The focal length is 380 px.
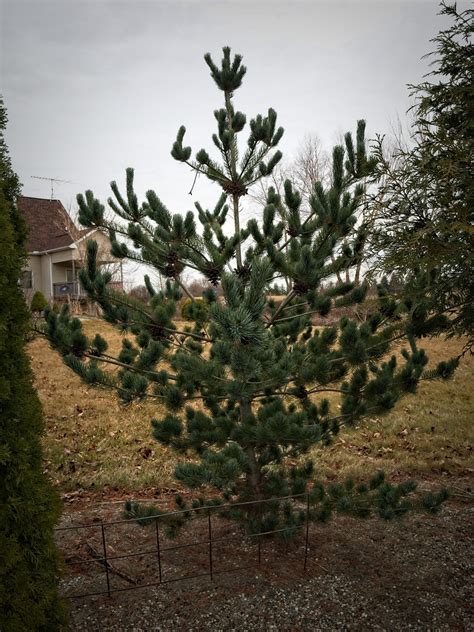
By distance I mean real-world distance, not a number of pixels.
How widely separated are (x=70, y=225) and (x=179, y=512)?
735 inches

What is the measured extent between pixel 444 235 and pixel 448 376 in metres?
1.40

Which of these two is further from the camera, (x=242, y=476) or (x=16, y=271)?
(x=242, y=476)

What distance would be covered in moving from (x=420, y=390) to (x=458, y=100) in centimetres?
773

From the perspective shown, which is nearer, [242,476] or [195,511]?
[195,511]

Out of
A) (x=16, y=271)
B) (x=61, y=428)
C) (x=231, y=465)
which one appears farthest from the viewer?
(x=61, y=428)

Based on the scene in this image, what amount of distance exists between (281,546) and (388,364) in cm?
218

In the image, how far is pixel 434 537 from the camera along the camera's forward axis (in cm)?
418

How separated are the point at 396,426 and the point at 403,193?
5946 millimetres

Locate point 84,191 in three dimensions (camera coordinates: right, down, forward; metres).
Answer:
(-1.46, -1.19, 3.64)

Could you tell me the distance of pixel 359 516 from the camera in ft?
11.0

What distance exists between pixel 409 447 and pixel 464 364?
5.76 metres

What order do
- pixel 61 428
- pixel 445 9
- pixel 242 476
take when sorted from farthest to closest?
pixel 61 428, pixel 242 476, pixel 445 9

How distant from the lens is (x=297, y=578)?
3.38 metres

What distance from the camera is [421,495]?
15.2 ft

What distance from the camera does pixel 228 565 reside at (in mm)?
3617

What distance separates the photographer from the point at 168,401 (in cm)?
359

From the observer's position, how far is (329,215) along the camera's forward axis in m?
3.03

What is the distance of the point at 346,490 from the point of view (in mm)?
3508

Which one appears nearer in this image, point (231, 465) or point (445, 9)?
point (231, 465)

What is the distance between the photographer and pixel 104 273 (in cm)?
360

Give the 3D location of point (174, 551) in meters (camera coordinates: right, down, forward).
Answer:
(-0.65, 2.46, 3.97)

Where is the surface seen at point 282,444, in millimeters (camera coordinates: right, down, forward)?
(409, 1154, 3416)
